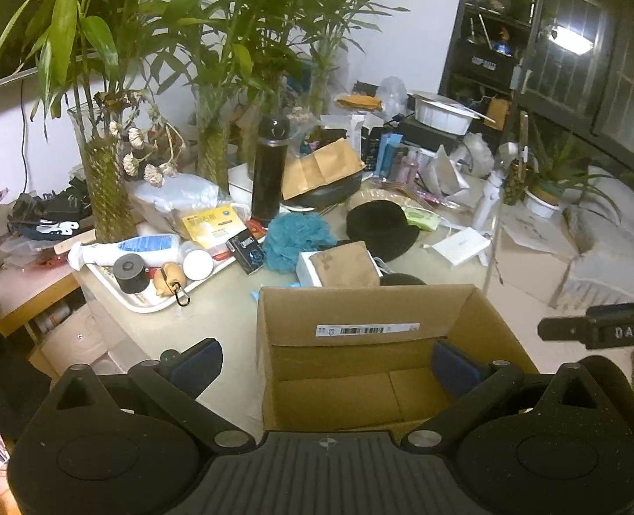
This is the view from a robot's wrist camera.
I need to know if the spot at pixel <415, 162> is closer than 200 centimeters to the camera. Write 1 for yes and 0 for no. 1
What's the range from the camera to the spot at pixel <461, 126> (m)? 0.986 meters.
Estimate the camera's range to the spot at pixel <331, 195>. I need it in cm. 76.4 centimeters.
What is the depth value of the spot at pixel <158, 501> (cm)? 3.7 centimeters.
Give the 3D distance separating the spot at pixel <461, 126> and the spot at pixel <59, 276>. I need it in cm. 126.3 centimeters.
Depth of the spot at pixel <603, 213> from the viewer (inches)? 52.0 inches.
